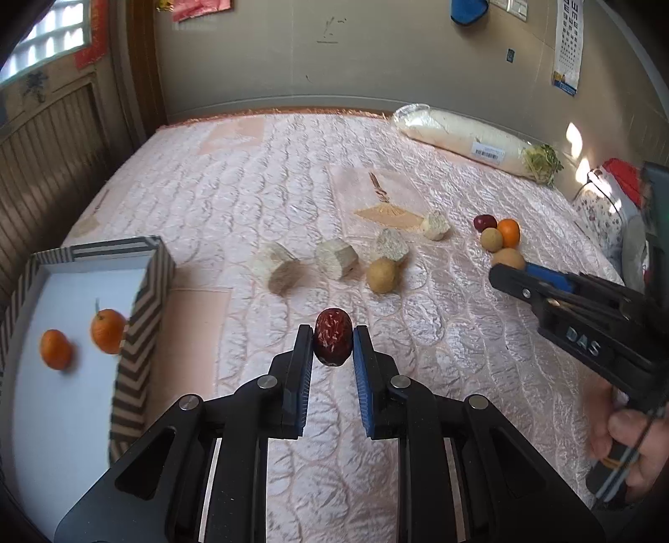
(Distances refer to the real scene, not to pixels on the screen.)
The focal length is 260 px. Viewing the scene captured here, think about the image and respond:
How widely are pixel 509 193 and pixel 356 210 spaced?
0.262 m

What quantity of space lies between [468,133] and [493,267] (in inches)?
11.36

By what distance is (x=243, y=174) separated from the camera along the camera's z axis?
0.283 meters

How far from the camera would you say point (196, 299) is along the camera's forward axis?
17.4 cm

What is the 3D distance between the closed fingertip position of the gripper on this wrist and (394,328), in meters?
0.061

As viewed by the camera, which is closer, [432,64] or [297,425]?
[297,425]

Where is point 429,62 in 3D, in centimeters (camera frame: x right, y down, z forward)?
(27.4, -58.6, 49.8)

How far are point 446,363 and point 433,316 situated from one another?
0.122 feet

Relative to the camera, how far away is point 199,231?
220mm

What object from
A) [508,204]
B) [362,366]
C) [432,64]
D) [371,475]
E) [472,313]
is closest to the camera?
[362,366]

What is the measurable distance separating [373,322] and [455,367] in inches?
2.67

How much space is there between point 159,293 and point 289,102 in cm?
64.0

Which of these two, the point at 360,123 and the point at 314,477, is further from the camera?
the point at 360,123

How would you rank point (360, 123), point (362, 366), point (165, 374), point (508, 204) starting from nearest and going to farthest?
point (362, 366) → point (165, 374) → point (508, 204) → point (360, 123)

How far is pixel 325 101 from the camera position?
0.593 meters

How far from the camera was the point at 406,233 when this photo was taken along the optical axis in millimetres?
234

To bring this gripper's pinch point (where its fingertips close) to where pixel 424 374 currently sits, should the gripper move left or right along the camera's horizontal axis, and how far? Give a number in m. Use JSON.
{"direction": "right", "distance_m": 0.062}

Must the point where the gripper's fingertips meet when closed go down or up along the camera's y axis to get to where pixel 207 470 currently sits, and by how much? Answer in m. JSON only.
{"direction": "down", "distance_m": 0.023}

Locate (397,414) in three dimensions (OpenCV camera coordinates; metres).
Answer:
(0.021, 0.044, 0.070)

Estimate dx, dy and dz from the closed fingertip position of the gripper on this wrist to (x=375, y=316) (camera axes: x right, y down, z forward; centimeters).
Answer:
(3.2, -0.4, 4.7)

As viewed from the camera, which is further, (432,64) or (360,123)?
(432,64)

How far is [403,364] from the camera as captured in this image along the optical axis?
156 mm

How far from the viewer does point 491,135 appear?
12.38 inches

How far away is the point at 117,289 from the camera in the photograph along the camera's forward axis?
170 mm

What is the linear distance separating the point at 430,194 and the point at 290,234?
0.175 metres

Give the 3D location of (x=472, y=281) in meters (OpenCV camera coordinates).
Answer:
(0.125, 0.008, 0.203)

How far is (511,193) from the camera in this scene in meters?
0.314
